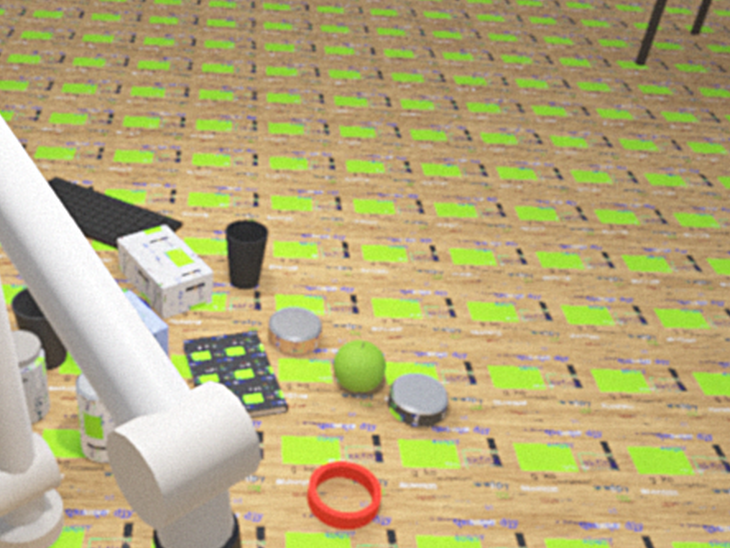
which is deeper the book at column 237, row 371 or the spot at pixel column 393, row 101
(A) the book at column 237, row 371
(B) the spot at pixel column 393, row 101

(B)

which is deeper the spot at pixel column 23, row 313 or the cup at column 245, row 254
(A) the spot at pixel column 23, row 313
(B) the cup at column 245, row 254

(B)

which is deeper the spot at pixel column 257, row 27 or the spot at pixel column 209, row 277
(A) the spot at pixel column 209, row 277
(B) the spot at pixel column 257, row 27

(B)

which is deeper the spot at pixel column 207, row 352 or the spot at pixel column 326, row 255
(A) the spot at pixel column 326, row 255
(B) the spot at pixel column 207, row 352

(A)

please estimate depth for the box at column 165, row 272
(A) 1.34 m
(B) 0.38 m
(C) 0.72 m

(A)

Is the gap between the camera and the spot at pixel column 222, row 377 smaller than 2.6 m?
(A) Yes
(B) No

(A)

